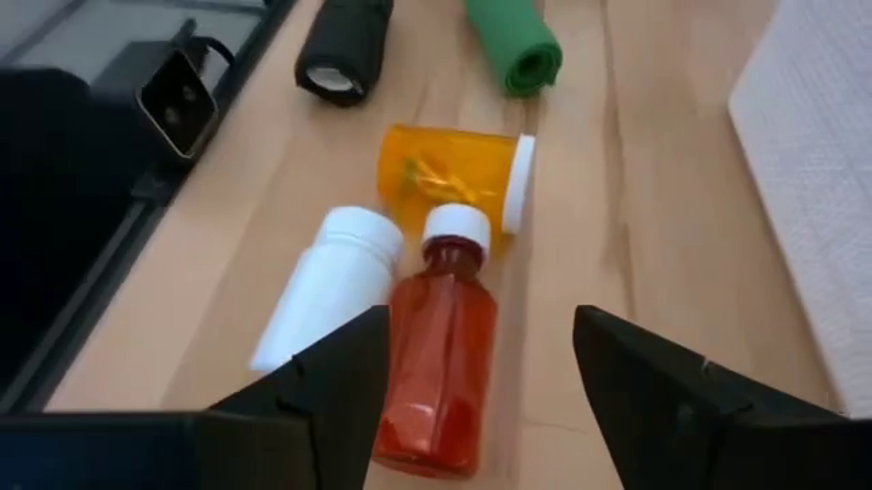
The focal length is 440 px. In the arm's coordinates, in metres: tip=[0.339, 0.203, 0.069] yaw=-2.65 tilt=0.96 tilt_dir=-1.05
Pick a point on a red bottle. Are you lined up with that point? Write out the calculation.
Red bottle: pixel (439, 346)
Going straight down, the gripper lands at: (476, 383)
Offset right in the picture ≈ -0.012 m
Offset up in the picture ≈ 0.011 m
Picture right, in the arm's axes = (cos(yaw), sin(yaw)) = (cos(-2.65), sin(-2.65)) = (-0.882, -0.472)
Picture up, in the arm's axes = (-sin(yaw), cos(yaw)) = (0.472, -0.882)
Move = offset right × picture right + offset up × picture up = -0.012 × (-0.882, -0.472) + 0.011 × (0.472, -0.882) = (0.016, -0.004) m
New position = tip + move = (0.339, 0.203) + (0.016, -0.004) = (0.355, 0.199) m
Distance to move = √(0.016² + (-0.004)²) = 0.016 m
Lined up (within 0.02 m)? 0.016 < 0.02, so yes
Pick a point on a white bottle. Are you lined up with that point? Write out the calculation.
White bottle: pixel (329, 287)
Going straight down, the gripper lands at: (476, 383)
Offset right in the picture ≈ -0.051 m
Offset up in the picture ≈ 0.031 m
Picture right, in the arm's axes = (cos(yaw), sin(yaw)) = (cos(-2.65), sin(-2.65)) = (-0.882, -0.472)
Picture up, in the arm's axes = (-sin(yaw), cos(yaw)) = (0.472, -0.882)
Move = offset right × picture right + offset up × picture up = -0.051 × (-0.882, -0.472) + 0.031 × (0.472, -0.882) = (0.060, -0.003) m
New position = tip + move = (0.339, 0.203) + (0.060, -0.003) = (0.399, 0.200) m
Distance to move = √(0.060² + (-0.003)²) = 0.060 m
Lined up (within 0.02 m)? 0.060 ≥ 0.02, so no
